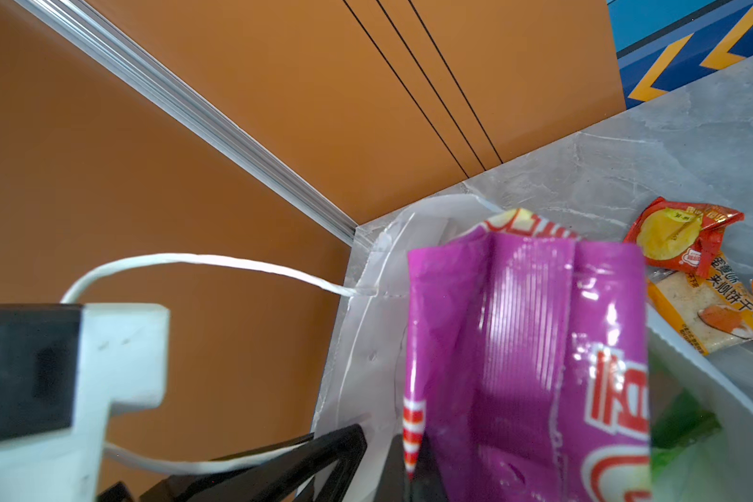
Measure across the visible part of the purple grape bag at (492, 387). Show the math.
True size ≈ 5.5 cm
Edge pixels: (405, 387), (648, 387)
Size in the image = 648 − 405 = 243 px
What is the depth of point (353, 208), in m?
0.785
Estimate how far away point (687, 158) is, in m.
0.397
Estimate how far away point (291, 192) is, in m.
0.716
